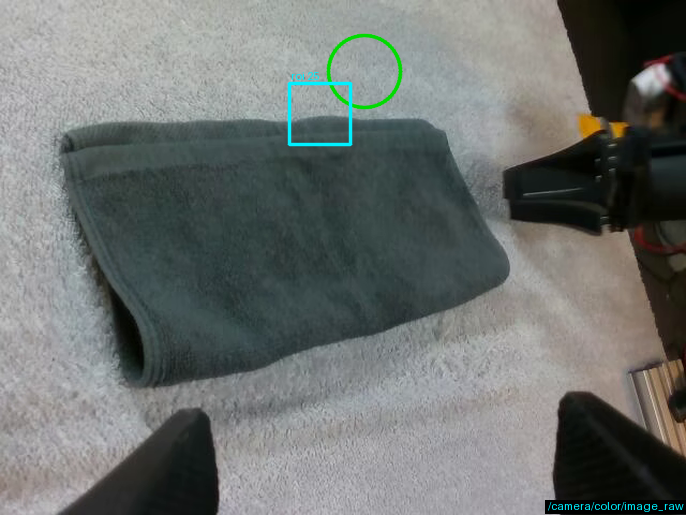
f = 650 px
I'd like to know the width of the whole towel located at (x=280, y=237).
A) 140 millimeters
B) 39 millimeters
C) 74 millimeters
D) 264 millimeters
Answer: A
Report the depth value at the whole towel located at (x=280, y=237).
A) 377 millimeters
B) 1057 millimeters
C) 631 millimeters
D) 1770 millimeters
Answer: A
